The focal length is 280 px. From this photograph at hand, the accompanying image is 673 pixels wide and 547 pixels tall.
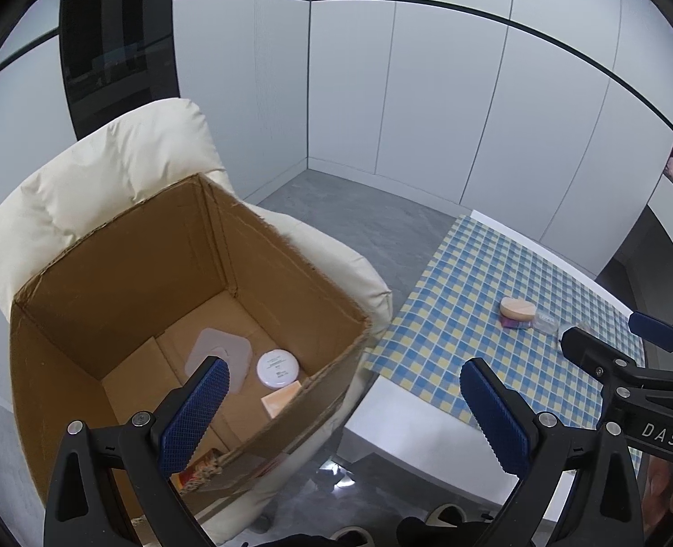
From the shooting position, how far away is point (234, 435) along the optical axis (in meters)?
0.292

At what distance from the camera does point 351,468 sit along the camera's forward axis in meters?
0.596

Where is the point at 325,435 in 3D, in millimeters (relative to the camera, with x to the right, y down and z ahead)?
(-17, 221, 331)

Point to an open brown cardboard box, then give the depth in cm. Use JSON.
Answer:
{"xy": [120, 301], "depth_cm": 28.3}

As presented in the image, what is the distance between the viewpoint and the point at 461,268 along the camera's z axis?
45.1cm

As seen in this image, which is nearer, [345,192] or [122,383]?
[122,383]

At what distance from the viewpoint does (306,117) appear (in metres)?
1.346

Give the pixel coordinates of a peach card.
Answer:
(280, 400)

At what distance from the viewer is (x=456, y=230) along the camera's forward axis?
526 millimetres

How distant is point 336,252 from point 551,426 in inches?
12.66

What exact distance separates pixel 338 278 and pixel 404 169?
1.140 m

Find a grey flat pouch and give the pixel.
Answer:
(219, 355)

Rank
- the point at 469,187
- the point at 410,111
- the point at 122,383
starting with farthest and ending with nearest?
the point at 469,187
the point at 410,111
the point at 122,383

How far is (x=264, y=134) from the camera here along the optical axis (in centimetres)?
114.2

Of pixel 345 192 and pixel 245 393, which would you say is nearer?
pixel 245 393

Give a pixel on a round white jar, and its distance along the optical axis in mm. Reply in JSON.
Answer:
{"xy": [278, 369], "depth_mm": 345}

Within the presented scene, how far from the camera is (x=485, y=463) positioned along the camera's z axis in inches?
9.44

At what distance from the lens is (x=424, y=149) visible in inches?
46.19

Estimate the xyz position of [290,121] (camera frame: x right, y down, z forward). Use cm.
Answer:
(-23.6, -78.0, 125.1)

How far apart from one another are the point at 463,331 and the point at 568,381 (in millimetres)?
217

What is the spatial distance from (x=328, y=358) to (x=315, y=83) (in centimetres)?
140.0
